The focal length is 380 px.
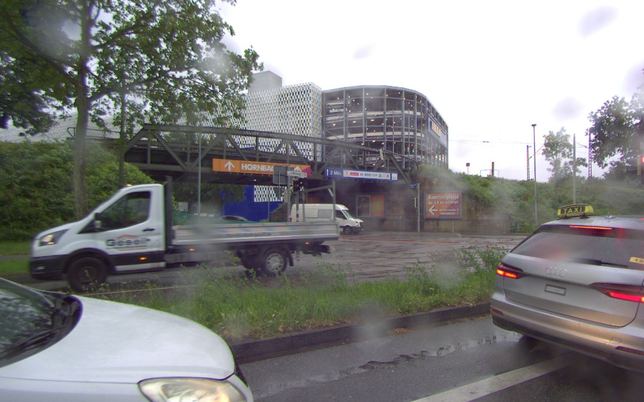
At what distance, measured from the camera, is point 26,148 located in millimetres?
25041

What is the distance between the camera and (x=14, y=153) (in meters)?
24.7

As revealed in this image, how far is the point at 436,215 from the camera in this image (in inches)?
1576

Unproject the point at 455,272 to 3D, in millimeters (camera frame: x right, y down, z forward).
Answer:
(2494, 1278, 6941)

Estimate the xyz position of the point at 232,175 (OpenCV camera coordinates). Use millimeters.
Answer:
(-9184, -2569, 39642)

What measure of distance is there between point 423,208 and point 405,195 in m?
2.52

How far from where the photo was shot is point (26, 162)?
24058mm

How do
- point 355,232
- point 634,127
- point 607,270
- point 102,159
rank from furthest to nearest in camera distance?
point 634,127, point 102,159, point 355,232, point 607,270

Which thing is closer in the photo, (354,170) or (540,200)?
(354,170)

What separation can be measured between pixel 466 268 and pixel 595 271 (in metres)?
4.97

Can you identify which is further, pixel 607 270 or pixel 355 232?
pixel 355 232

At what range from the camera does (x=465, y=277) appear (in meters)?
6.97

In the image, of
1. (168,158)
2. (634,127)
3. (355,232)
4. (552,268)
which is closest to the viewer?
(552,268)

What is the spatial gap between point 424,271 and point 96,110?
13372 millimetres

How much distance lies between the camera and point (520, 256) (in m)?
3.67

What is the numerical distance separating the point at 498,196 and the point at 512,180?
453 inches

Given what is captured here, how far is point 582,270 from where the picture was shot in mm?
3156

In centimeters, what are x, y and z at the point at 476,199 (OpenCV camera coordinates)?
(1595, -12, 3815)

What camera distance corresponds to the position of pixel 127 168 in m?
26.3

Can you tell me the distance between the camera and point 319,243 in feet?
35.2

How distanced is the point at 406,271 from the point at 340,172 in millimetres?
31670

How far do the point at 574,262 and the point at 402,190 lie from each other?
39197mm

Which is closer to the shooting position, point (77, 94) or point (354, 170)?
point (77, 94)
